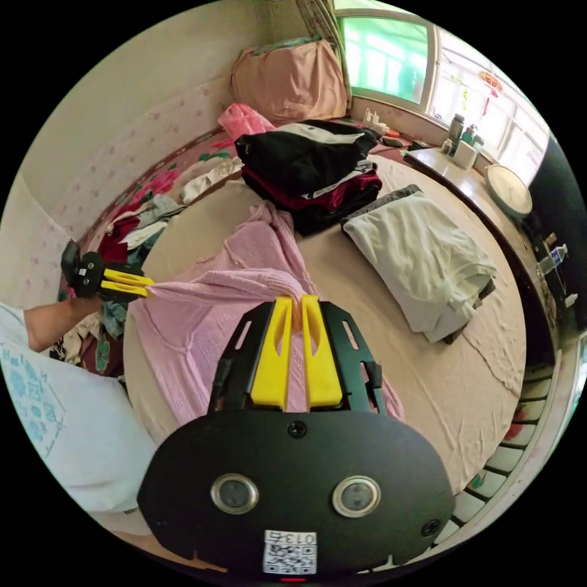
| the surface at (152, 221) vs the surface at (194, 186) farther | the surface at (194, 186) |
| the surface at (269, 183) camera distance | 358 millimeters |
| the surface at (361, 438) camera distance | 41 millimeters |
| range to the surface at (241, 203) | 429 millimeters |
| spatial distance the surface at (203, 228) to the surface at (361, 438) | 518 millimeters |
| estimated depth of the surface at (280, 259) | 325 millimeters |
